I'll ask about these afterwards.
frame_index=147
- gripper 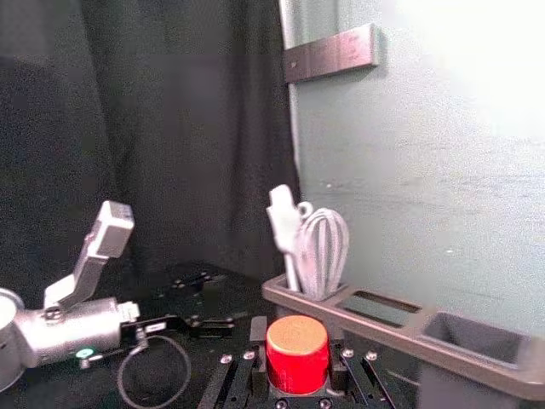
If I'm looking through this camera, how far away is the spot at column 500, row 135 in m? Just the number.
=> 0.660
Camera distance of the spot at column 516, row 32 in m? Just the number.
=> 0.613
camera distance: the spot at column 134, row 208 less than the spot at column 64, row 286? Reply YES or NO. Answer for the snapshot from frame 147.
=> NO.
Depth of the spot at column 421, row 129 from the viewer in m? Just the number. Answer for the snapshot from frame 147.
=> 0.756
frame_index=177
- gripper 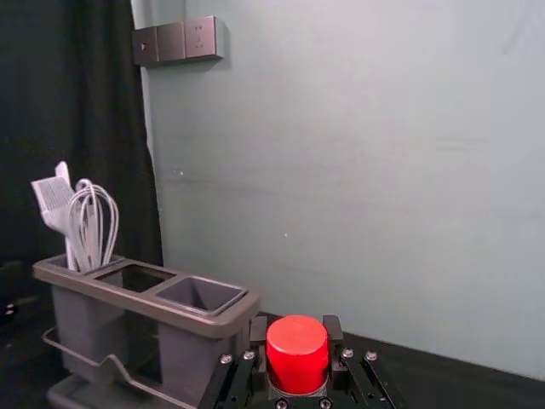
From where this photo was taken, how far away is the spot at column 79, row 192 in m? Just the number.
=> 0.315
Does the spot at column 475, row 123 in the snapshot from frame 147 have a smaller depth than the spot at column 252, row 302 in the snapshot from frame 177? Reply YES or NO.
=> NO.
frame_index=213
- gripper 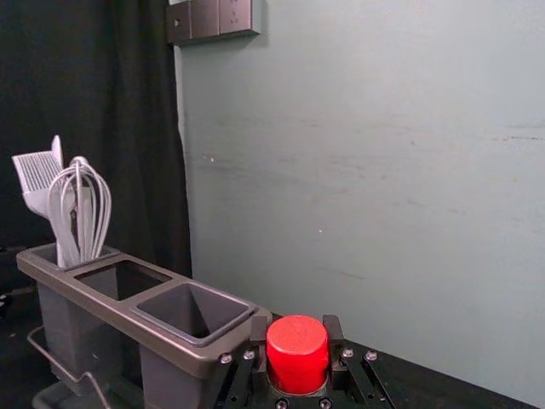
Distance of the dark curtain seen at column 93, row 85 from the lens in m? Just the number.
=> 0.783
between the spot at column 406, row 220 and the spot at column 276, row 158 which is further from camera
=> spot at column 276, row 158
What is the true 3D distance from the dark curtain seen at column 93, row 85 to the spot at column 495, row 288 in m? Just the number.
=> 0.953
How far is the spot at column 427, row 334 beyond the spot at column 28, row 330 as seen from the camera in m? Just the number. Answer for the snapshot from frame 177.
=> 0.256
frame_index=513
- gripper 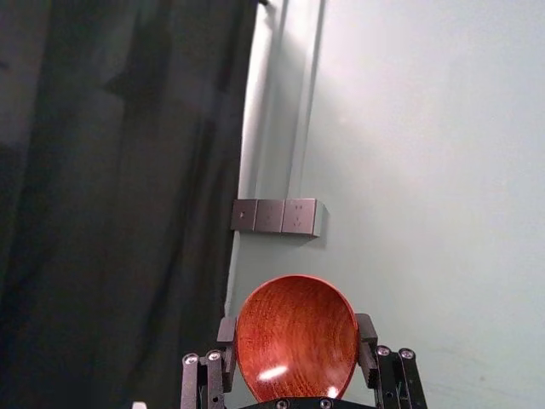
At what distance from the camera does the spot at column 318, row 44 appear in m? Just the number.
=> 0.902
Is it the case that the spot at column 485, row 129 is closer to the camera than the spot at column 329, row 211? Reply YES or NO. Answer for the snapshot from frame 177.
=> YES.
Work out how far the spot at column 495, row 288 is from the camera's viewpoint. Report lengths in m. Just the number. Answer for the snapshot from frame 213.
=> 0.610
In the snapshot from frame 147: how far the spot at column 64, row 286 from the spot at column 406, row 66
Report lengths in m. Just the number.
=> 0.767
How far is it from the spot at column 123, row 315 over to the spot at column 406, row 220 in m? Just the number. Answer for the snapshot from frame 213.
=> 0.590
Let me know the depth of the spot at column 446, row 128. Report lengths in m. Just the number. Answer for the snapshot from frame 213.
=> 0.597
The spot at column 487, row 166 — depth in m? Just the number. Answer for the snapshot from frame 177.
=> 0.642
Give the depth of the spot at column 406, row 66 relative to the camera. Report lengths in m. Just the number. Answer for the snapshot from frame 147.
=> 0.748
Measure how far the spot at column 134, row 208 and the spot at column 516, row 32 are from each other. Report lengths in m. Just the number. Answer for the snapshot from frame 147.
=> 0.871
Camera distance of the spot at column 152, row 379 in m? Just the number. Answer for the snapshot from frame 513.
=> 0.824
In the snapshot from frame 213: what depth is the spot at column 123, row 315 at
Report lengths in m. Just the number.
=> 0.200
